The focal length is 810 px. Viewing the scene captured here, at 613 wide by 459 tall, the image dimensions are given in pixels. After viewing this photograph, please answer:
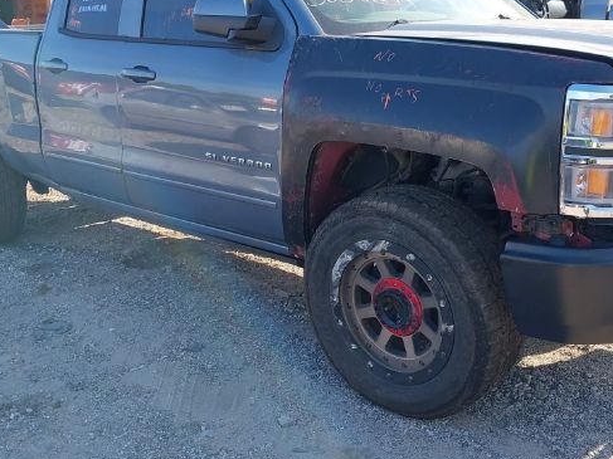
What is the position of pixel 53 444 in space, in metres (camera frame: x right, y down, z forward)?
(-0.96, 0.82, 3.17)

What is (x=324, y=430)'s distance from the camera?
319 cm

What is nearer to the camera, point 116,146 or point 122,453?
point 122,453

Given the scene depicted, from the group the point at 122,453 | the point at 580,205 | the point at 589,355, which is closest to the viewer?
the point at 580,205

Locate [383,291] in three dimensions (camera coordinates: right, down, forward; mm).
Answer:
(301, 240, 3160)

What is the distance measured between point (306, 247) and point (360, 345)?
532mm

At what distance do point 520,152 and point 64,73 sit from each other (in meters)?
2.84

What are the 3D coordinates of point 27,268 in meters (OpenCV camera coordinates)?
(-1.75, 0.24, 5.18)

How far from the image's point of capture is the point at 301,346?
392cm

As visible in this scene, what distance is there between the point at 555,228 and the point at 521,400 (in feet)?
3.11

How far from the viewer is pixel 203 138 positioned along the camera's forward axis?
3.77 metres

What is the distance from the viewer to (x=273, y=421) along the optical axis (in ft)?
10.7

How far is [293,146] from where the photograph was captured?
337 centimetres

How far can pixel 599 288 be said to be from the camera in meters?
2.57

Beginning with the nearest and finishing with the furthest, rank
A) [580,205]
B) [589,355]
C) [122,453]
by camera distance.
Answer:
[580,205], [122,453], [589,355]

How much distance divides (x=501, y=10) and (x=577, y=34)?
114 centimetres

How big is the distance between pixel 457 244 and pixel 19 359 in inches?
87.7

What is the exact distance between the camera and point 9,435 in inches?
128

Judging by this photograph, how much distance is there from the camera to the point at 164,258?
17.2ft

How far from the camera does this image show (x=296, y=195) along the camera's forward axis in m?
3.46

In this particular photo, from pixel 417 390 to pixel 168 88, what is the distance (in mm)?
1858

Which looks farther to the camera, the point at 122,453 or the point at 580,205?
the point at 122,453

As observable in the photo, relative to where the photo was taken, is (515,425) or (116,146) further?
(116,146)
